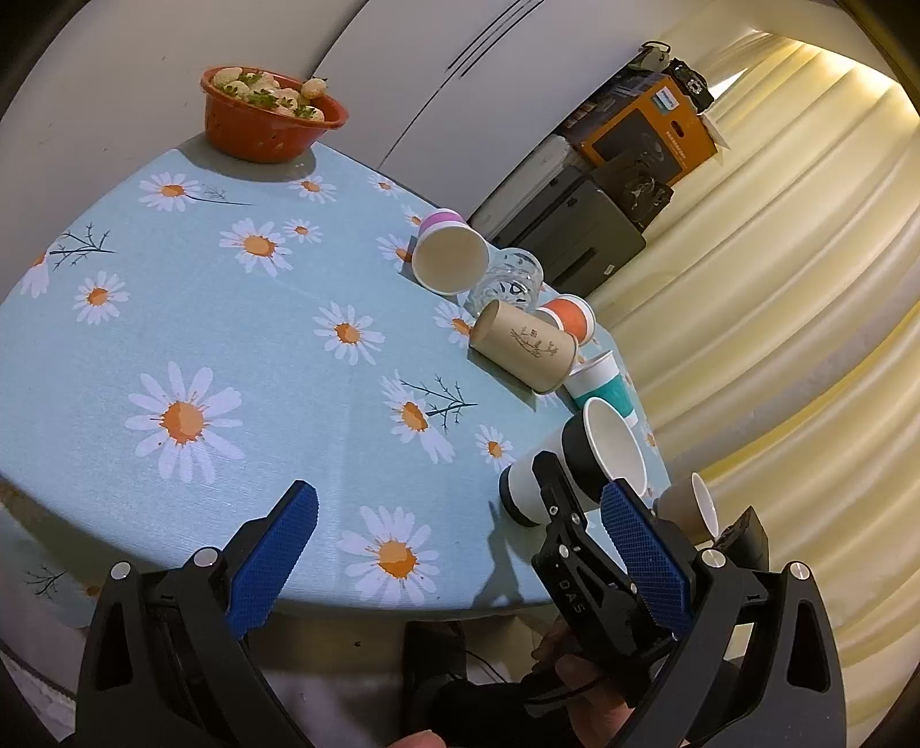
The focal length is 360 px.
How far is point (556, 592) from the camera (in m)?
0.156
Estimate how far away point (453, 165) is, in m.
1.381
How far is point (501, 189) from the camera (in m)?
1.495
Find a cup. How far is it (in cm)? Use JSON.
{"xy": [509, 336], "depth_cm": 30.9}
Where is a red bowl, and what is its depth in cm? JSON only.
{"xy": [244, 130], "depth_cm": 22.2}
